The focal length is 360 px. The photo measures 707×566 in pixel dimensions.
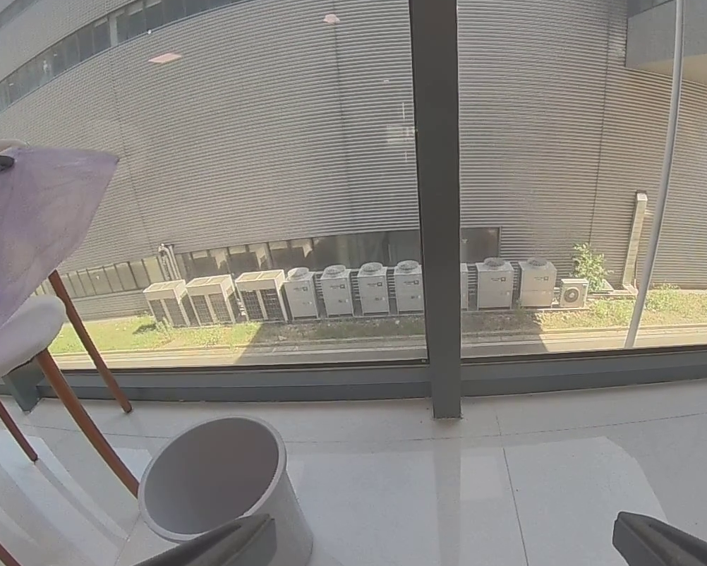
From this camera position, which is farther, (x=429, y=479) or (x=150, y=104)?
(x=150, y=104)

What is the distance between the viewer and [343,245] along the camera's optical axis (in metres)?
0.87

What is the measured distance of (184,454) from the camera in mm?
549

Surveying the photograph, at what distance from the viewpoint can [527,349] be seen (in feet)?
2.86

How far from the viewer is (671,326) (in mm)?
760

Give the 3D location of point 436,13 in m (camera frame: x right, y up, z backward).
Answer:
(0.102, 0.414, -0.494)

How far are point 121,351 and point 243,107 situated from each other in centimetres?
86.1

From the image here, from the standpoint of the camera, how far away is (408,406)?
84.4cm

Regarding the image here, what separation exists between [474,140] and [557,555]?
31.63 inches

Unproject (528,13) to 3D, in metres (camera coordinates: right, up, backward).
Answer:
(0.311, 0.560, -0.605)

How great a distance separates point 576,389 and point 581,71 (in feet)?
2.45

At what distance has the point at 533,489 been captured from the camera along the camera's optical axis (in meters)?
0.56

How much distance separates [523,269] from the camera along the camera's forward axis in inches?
31.73

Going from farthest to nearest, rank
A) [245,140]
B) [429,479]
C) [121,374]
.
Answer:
[121,374], [245,140], [429,479]

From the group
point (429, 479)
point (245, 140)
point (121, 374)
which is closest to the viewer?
point (429, 479)

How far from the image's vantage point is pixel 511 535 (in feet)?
1.61

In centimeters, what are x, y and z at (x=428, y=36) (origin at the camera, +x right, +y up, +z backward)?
(9.6, 38.3, -51.3)

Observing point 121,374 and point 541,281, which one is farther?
point 121,374

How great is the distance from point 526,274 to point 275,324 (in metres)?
0.66

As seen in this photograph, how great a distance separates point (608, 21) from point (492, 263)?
603 mm

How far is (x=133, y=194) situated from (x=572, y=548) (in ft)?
4.17

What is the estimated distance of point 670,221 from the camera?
0.68m
